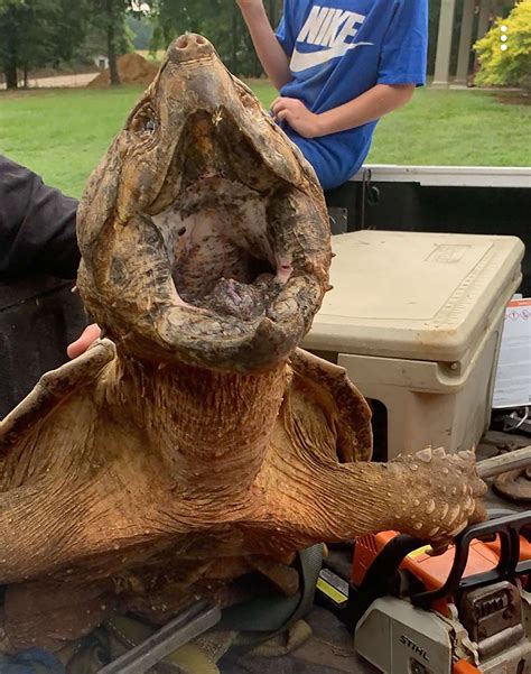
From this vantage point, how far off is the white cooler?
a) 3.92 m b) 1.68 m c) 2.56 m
c
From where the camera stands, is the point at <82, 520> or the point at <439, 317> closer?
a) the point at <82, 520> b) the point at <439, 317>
a
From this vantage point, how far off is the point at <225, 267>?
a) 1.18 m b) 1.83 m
b
